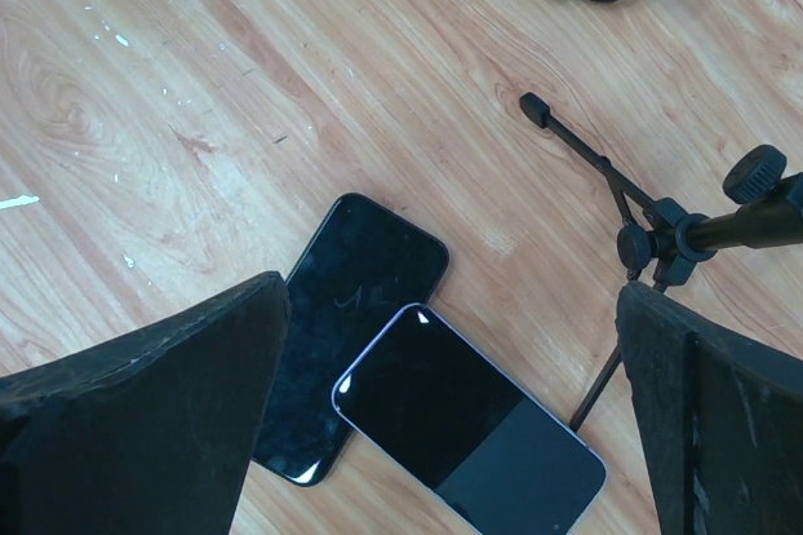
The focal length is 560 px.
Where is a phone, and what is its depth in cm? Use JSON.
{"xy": [426, 398], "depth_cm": 29.1}
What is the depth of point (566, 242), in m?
0.328
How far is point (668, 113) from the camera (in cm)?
34.8
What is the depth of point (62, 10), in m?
0.309
